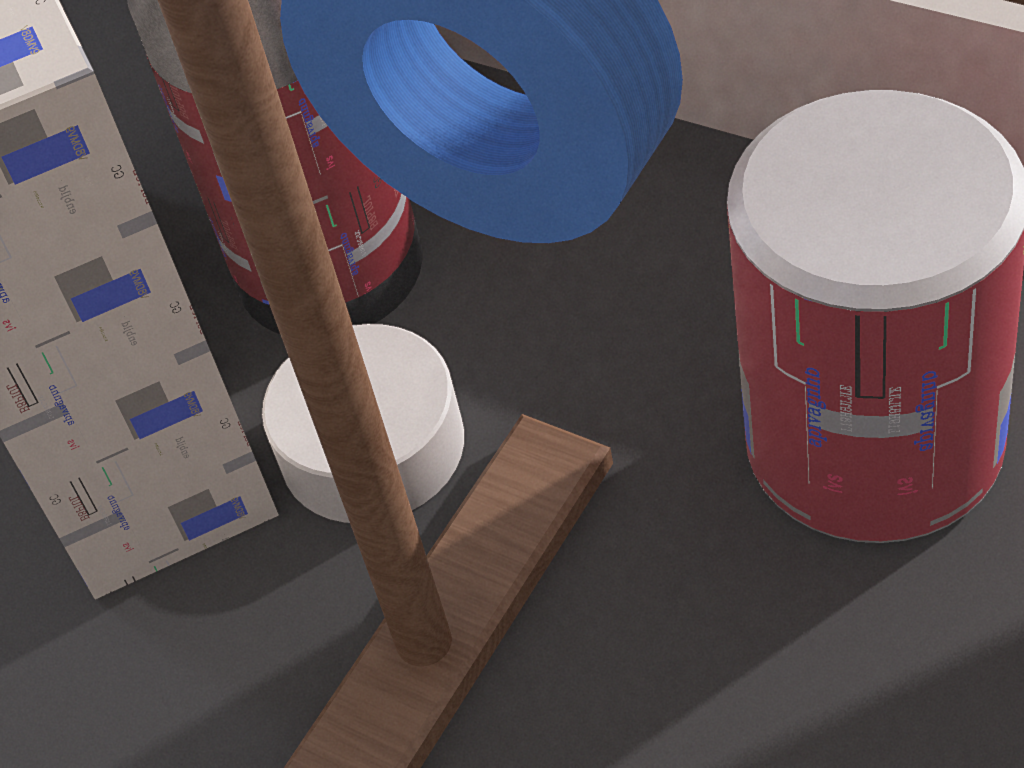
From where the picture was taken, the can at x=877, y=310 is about 0.47 m away.
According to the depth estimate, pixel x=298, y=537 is 0.58 m from the camera.
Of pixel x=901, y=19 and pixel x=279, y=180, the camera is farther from pixel x=901, y=19.
